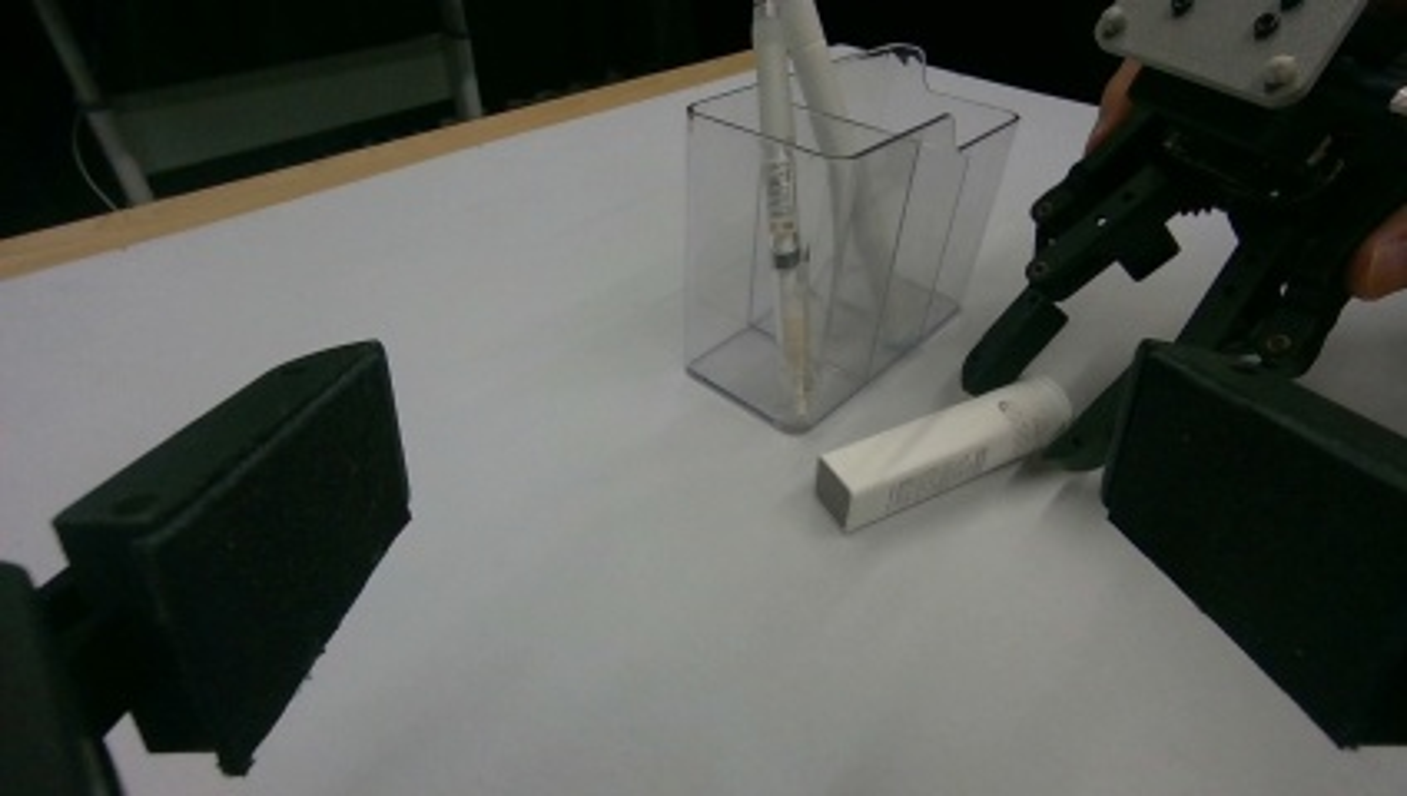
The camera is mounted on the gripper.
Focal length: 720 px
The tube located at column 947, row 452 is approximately 2.5 centimetres in width.
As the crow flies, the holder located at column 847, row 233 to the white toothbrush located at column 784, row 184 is 2.4 centimetres.
